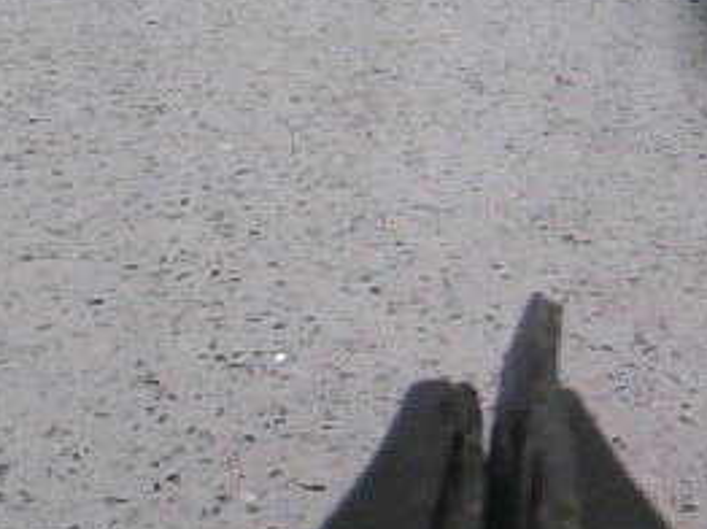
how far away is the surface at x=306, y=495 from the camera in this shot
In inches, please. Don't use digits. nine inches
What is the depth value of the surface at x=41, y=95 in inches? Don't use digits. thirteen inches
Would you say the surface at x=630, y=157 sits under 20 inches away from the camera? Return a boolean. true
